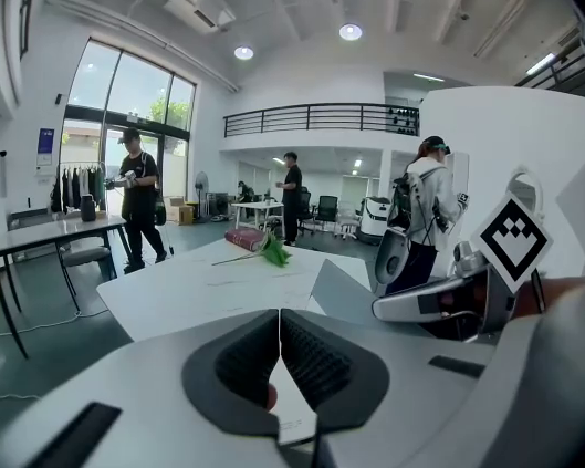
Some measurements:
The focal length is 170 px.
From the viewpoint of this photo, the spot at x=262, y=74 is 4.2 m away.
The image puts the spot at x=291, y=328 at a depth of 0.1 m.
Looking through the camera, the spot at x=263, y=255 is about 0.7 m away.
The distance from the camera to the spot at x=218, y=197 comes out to 4.9 m.
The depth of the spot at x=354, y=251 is 3.2 m.
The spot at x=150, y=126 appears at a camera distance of 2.9 m.
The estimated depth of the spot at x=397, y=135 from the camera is 3.6 m.
